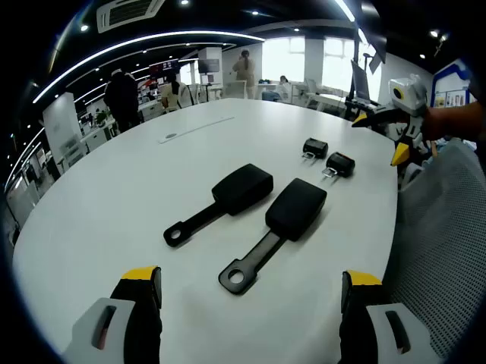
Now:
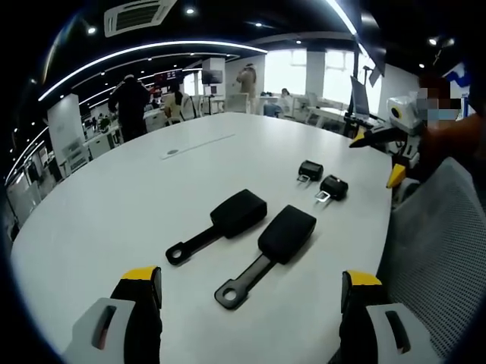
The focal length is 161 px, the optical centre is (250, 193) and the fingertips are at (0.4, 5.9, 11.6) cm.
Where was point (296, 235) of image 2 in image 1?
[306, 210]
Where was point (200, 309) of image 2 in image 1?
[203, 294]
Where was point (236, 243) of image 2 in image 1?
[240, 220]
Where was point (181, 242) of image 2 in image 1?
[181, 221]
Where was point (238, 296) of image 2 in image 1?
[246, 279]
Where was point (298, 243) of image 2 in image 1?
[309, 219]
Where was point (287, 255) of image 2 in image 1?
[297, 231]
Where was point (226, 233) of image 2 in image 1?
[230, 210]
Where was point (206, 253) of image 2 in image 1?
[207, 232]
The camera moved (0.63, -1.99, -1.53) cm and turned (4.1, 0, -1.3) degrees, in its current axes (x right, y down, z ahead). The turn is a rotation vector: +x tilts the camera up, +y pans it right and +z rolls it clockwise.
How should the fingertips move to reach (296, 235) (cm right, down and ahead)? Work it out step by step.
Same point in image 1: (306, 210)
Lens distortion: too large to triangulate
Estimated depth ≈ 18.3 cm
Right of the camera ≈ 5.4 cm
Down from the camera ≈ 5.0 cm
Offset = (right, down, depth) − fingertips = (5.4, 5.0, 18.3) − (0.4, 5.9, 11.6) = (5.0, -0.9, 6.7) cm
Is that point where the fingertips would close? no
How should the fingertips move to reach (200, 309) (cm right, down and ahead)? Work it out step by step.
Same point in image 1: (203, 294)
Lens distortion: too large to triangulate
Estimated depth ≈ 13.4 cm
Right of the camera ≈ -5.3 cm
Down from the camera ≈ 12.4 cm
Offset = (right, down, depth) − fingertips = (-5.3, 12.4, 13.4) − (0.4, 5.9, 11.6) = (-5.7, 6.5, 1.8) cm
Is that point where the fingertips would close? no
